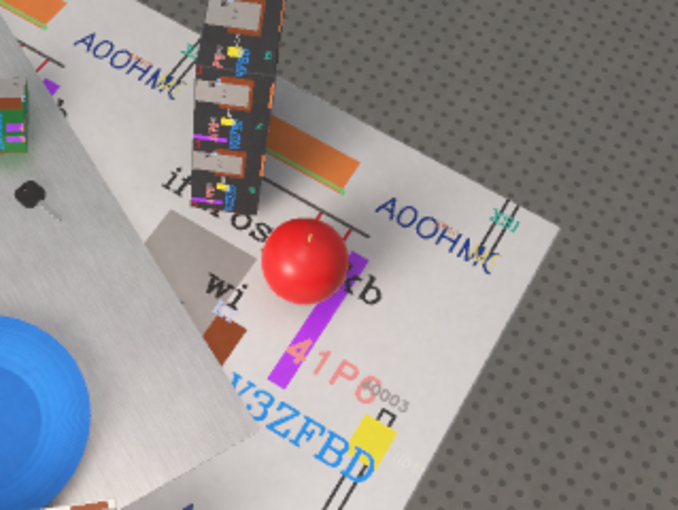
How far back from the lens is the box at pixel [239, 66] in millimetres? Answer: approximately 909 mm
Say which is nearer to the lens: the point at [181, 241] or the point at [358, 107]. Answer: the point at [181, 241]
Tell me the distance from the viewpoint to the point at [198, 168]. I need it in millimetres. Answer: approximately 1033 mm
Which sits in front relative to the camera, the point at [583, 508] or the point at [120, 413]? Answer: the point at [120, 413]
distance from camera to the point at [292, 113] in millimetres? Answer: approximately 1158 mm
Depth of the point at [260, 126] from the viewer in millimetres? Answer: approximately 969 mm
